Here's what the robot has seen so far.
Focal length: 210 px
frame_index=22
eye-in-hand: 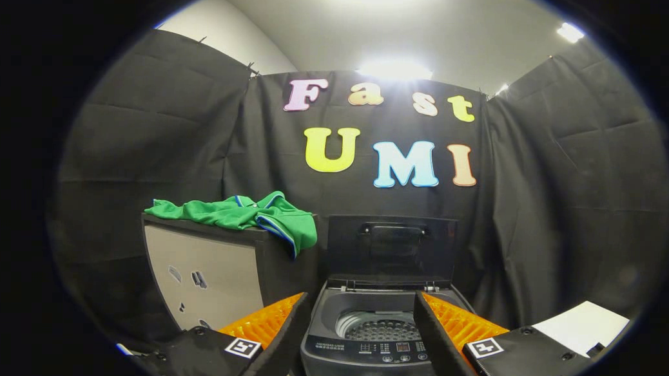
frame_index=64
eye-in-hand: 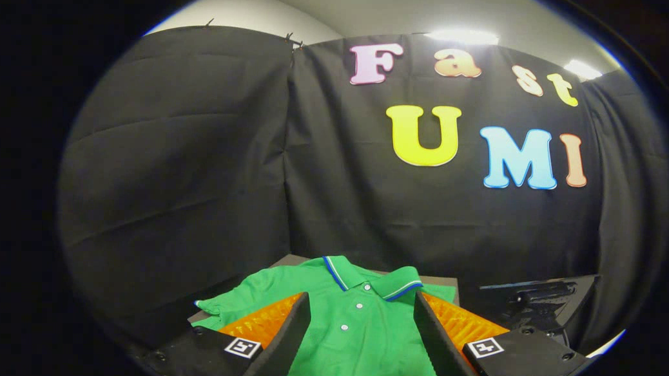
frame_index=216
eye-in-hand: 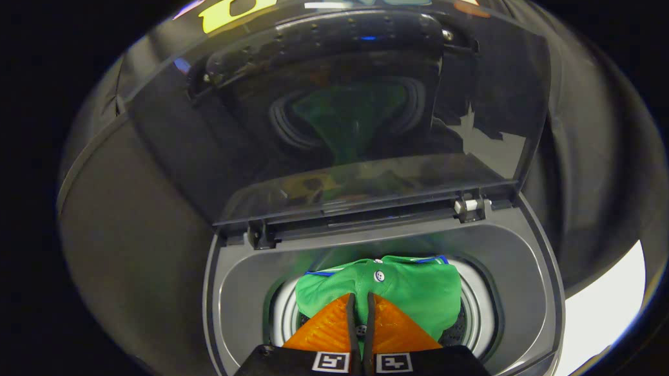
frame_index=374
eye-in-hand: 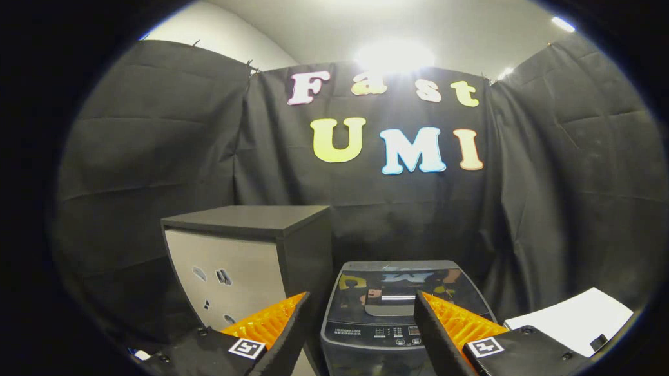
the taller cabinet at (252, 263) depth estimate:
32 cm.
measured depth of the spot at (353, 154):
118 cm.
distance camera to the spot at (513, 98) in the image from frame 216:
11 cm.
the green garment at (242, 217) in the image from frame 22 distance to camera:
31 cm.
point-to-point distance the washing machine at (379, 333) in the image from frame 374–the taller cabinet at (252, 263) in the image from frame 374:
28 cm.
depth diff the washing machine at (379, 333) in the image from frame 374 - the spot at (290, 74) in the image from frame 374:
-95 cm.
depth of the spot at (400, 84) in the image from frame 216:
12 cm.
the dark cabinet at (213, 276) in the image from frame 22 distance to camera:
28 cm.
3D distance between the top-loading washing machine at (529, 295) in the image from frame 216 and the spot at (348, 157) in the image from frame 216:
23 cm.
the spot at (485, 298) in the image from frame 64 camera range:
25 cm.
